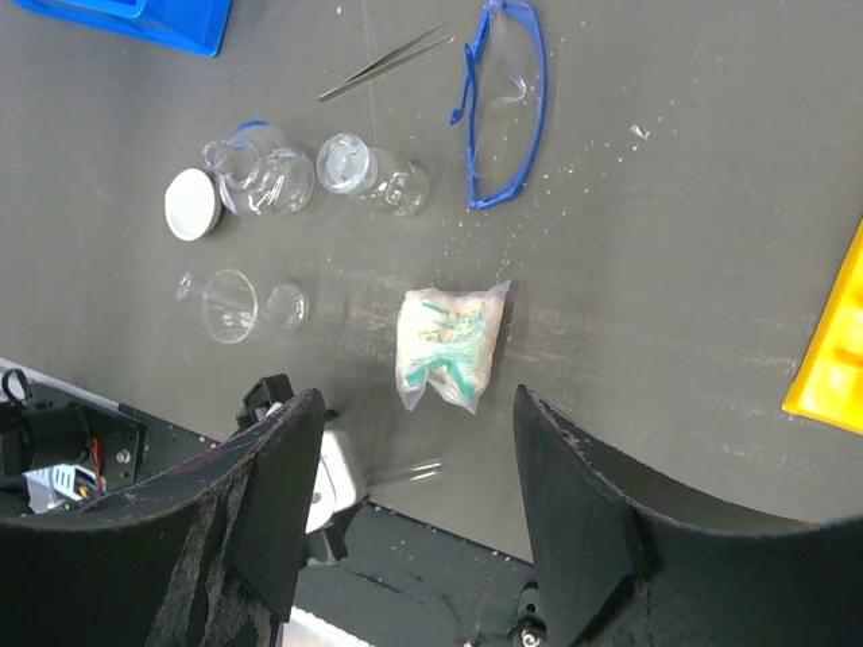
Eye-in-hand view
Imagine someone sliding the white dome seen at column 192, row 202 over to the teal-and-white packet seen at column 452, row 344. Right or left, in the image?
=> right
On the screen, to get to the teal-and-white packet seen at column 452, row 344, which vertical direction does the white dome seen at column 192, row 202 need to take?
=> down
